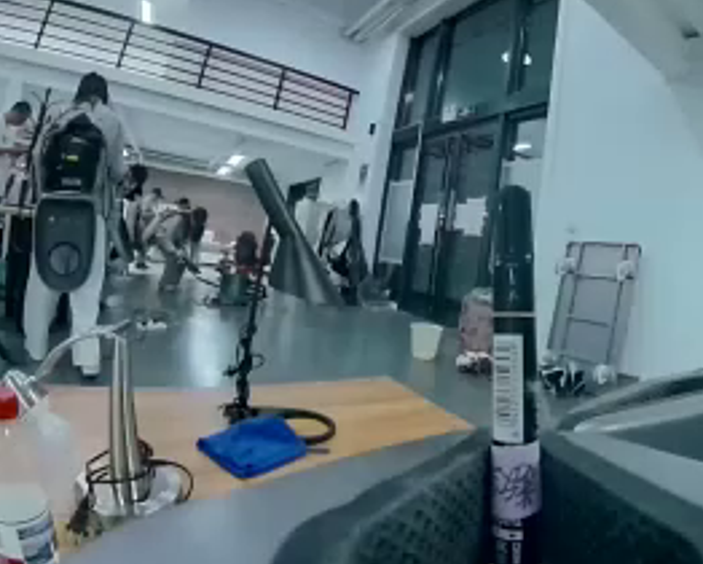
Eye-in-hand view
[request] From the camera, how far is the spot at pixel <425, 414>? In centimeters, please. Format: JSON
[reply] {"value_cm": 96.5}
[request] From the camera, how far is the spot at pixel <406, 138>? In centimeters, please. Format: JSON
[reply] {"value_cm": 528.2}
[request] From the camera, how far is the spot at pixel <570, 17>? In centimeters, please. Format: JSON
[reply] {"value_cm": 274.3}
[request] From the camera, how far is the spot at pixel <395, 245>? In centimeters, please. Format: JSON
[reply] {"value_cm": 546.5}
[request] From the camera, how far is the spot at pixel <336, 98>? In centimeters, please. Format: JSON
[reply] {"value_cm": 585.5}
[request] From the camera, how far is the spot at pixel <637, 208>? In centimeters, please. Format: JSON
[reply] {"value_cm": 227.2}
